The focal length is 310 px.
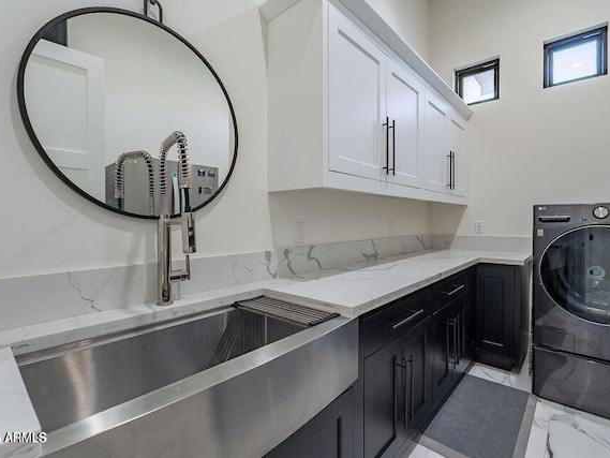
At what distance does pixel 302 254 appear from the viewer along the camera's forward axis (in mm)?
1768

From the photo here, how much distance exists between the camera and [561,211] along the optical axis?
179 centimetres

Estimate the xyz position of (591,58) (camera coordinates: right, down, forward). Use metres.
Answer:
(2.31, -1.37, 2.42)

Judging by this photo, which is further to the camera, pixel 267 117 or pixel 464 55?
pixel 464 55

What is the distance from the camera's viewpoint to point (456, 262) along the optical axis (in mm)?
2082

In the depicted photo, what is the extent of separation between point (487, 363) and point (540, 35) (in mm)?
2753

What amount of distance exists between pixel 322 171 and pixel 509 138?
2.32m

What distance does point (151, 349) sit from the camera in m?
1.03

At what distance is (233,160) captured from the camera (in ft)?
4.75

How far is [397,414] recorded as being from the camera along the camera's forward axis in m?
1.32

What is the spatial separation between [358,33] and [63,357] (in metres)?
1.75

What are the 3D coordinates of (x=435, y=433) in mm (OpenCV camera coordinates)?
(695, 1086, 1618)

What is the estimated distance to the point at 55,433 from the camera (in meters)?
0.49

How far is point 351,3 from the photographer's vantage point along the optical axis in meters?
1.45

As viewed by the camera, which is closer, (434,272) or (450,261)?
(434,272)

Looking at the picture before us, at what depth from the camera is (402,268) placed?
185cm

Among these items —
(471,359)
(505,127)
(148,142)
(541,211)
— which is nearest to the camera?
(148,142)

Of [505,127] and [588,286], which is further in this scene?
[505,127]

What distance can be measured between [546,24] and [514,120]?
0.79m

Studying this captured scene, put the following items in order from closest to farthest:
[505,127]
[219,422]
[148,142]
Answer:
[219,422] → [148,142] → [505,127]

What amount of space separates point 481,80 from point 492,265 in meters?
1.90

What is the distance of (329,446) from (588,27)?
135 inches

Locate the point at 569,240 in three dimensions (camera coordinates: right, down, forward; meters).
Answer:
(1.56, 0.07, 1.78)
